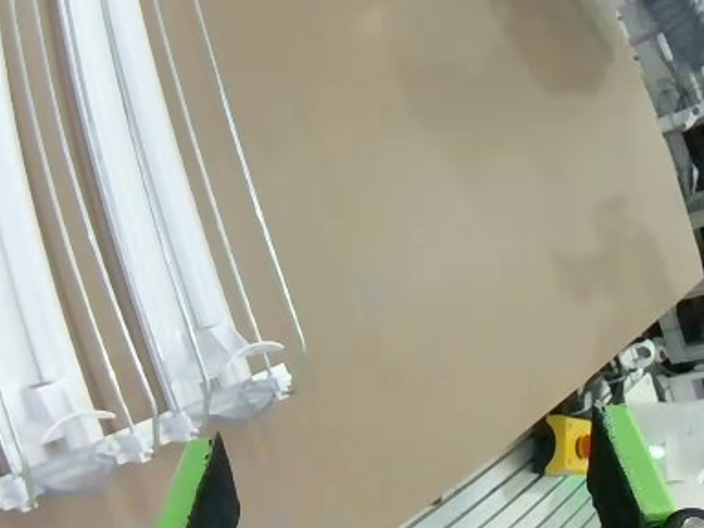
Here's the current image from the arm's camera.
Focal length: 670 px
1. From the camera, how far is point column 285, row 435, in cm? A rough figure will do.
Around 48 centimetres.
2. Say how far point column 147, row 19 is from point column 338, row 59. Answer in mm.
Around 190 millimetres.
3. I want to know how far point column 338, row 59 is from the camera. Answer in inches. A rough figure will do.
Around 23 inches.
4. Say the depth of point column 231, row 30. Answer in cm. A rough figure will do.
Around 52 centimetres.
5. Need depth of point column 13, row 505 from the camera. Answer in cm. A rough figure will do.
Around 34 centimetres.
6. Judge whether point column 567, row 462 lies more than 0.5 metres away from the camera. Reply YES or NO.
YES.
